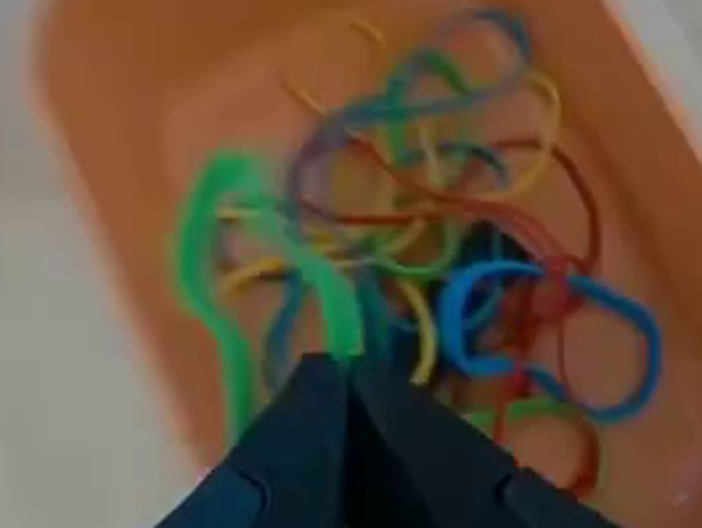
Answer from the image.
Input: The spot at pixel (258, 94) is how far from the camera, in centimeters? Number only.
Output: 26.1
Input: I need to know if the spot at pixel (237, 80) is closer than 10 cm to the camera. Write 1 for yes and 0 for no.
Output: 0
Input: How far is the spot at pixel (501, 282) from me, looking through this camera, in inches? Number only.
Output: 9.5
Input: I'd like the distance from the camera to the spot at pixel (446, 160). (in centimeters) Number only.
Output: 25.3
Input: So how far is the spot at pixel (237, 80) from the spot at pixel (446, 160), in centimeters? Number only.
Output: 6.8
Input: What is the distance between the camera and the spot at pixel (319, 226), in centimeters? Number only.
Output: 25.0
